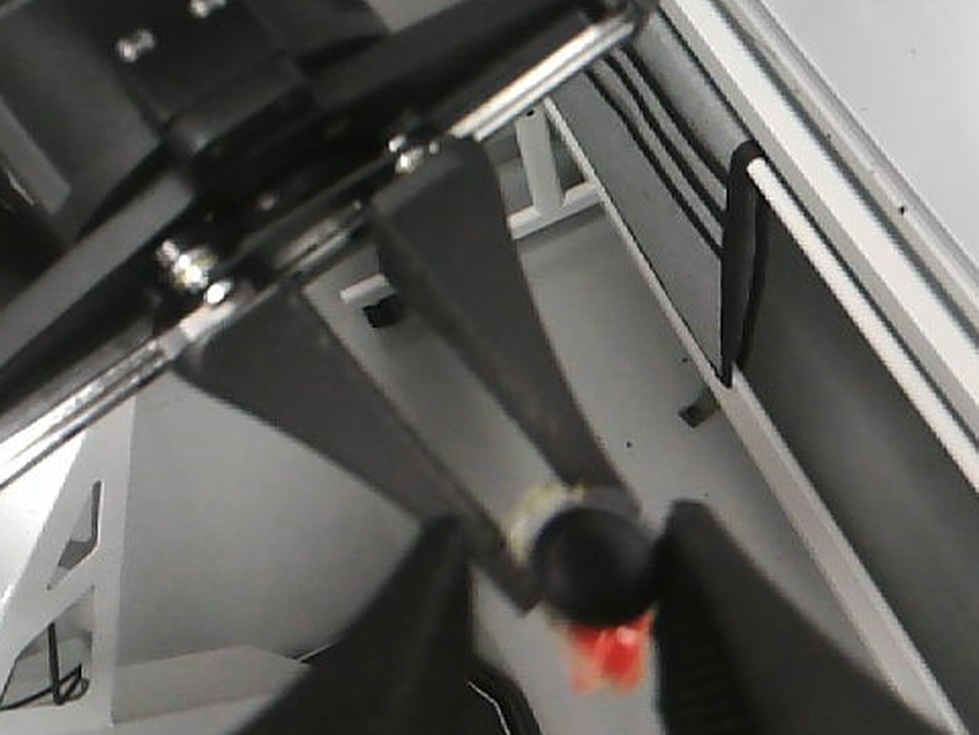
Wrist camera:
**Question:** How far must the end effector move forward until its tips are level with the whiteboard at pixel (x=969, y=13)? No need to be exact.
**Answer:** about 19 centimeters

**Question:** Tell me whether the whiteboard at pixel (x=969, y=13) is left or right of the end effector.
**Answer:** right

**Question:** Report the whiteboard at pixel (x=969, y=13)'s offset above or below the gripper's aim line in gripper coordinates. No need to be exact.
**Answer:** up by 5 centimeters

